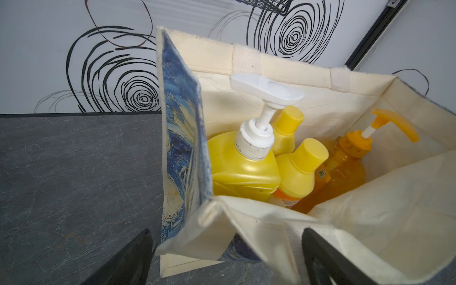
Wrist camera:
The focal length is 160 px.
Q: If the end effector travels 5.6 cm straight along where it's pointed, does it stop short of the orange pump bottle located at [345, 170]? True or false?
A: True
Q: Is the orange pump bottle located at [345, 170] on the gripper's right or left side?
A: right
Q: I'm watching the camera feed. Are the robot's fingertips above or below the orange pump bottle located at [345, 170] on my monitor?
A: Below
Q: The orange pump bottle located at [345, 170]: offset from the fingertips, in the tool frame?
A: Right 17.9 cm, down 5.3 cm, forward 13.5 cm
